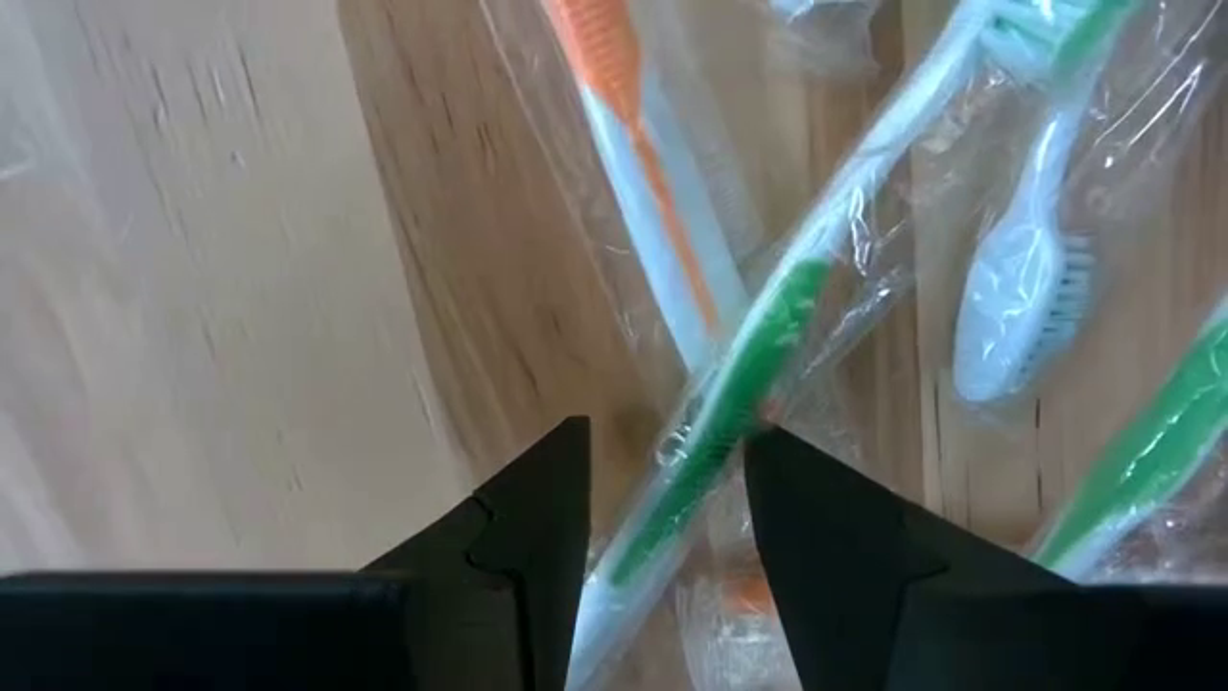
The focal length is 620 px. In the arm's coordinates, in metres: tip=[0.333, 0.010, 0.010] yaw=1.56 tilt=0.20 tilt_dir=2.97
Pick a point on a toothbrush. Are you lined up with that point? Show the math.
Toothbrush: pixel (1157, 453)
Going straight down, the gripper lands at: (675, 459)
Gap right in the image ≈ 0.085 m
Gap up in the image ≈ 0.000 m
Image right, in the arm's axes = (cos(yaw), sin(yaw)) = (cos(1.56), sin(1.56)) = (0.011, 1.000)
Image up, in the arm's axes = (-sin(yaw), cos(yaw)) = (-1.000, 0.011)
Move = gap right × image right + gap up × image up = 0.085 × (0.011, 1.000) + 0.000 × (-1.000, 0.011) = (0.001, 0.085) m
Goal = tip + move = (0.333, 0.010) + (0.001, 0.085) = (0.334, 0.095) m
Distance to move = √(0.001² + 0.085²) = 0.085 m
Lined up (within 0.02 m)? 0.085 ≥ 0.02, so no
